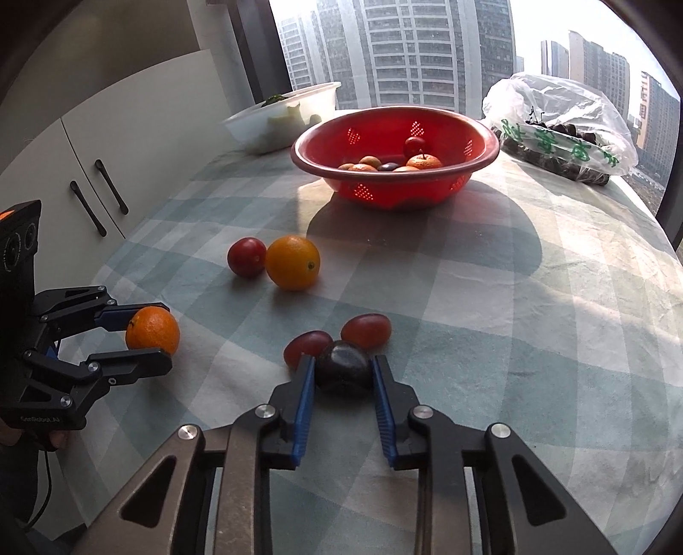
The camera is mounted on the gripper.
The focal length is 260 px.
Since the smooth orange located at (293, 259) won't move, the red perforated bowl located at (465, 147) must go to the left in the image to meet it.
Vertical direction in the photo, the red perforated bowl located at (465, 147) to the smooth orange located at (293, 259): down.
